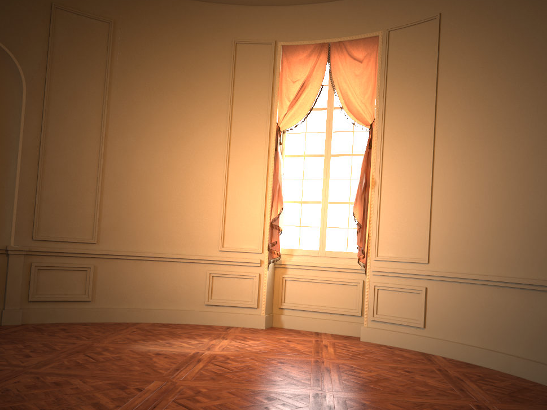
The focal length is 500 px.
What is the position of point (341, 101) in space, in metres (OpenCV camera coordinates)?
(0.87, -1.30, 6.38)

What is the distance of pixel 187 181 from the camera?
6.62 metres

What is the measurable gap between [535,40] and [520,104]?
22.7 inches

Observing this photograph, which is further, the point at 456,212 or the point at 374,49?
the point at 374,49

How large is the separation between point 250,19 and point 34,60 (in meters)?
2.72

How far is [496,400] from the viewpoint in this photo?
3.54m

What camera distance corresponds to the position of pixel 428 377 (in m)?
4.17

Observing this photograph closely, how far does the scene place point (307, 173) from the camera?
666 centimetres

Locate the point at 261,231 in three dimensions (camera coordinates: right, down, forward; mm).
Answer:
(-153, 346, 6497)

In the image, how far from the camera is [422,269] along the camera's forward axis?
5.46 m

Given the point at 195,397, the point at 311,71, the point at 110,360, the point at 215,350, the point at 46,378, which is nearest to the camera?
the point at 195,397

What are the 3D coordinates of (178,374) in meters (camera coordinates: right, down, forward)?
(-0.74, 1.32, 3.86)

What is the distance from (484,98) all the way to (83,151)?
4654 millimetres

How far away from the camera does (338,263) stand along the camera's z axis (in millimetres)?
6324

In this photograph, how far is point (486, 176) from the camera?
16.3ft

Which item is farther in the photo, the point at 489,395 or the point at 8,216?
the point at 8,216

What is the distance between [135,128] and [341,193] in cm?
277

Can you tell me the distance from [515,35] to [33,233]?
559cm

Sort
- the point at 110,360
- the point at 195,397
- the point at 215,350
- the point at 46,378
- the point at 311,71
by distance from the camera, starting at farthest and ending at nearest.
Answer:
the point at 311,71 → the point at 215,350 → the point at 110,360 → the point at 46,378 → the point at 195,397

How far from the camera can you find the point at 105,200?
634 cm

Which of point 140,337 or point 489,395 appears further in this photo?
point 140,337

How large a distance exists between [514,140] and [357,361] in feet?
8.50

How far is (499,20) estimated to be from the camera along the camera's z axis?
505 centimetres
